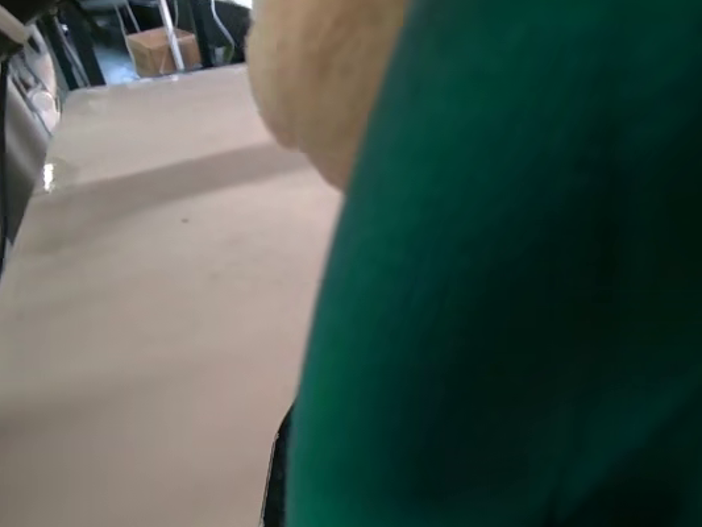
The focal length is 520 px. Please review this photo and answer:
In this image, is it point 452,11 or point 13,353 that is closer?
point 452,11

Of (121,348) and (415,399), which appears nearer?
(415,399)

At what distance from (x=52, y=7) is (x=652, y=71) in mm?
382

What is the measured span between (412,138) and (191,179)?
390 millimetres

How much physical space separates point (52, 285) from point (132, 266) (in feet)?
0.161

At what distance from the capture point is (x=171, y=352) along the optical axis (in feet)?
0.876

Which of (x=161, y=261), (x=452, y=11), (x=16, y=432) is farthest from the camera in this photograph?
(x=161, y=261)

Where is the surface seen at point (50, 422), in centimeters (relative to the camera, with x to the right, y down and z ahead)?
(-13.9, 7.3, 24.0)

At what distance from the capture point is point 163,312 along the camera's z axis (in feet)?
0.959

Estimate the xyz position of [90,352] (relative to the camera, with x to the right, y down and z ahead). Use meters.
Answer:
(-0.137, 0.047, 0.273)

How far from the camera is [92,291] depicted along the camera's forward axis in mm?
313

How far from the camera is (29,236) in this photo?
1.219 feet

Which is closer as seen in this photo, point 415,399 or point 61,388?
point 415,399

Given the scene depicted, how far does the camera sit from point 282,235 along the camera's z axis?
0.344 m

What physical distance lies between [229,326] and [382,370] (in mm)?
229

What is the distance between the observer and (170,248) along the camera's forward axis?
343 mm

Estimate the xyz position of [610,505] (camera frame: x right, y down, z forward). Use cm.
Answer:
(3.1, 2.9, 6.2)

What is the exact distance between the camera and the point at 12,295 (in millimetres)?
316

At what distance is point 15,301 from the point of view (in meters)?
0.313

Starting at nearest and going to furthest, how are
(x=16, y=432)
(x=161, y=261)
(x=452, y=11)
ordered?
1. (x=452, y=11)
2. (x=16, y=432)
3. (x=161, y=261)

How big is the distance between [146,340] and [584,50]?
26.7 centimetres

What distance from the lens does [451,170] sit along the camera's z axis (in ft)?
0.189
